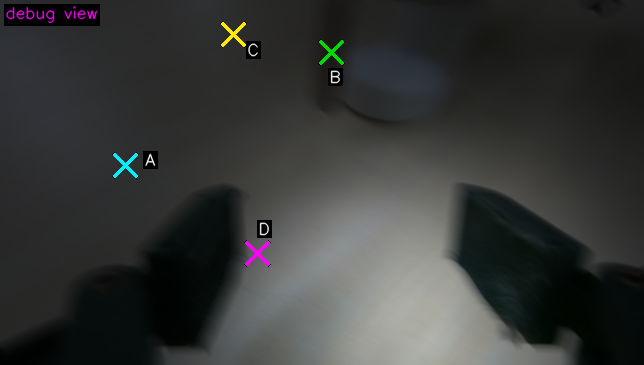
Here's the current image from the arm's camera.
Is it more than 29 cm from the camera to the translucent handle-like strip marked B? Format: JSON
{"estimate": false}
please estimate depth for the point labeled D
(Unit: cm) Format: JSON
{"estimate_cm": 15.1}
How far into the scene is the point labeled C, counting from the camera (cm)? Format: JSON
{"estimate_cm": 26.9}
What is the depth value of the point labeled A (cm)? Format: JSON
{"estimate_cm": 17.7}
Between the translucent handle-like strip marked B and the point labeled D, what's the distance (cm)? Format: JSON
{"estimate_cm": 10.1}
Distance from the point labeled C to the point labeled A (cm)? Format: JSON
{"estimate_cm": 14.9}
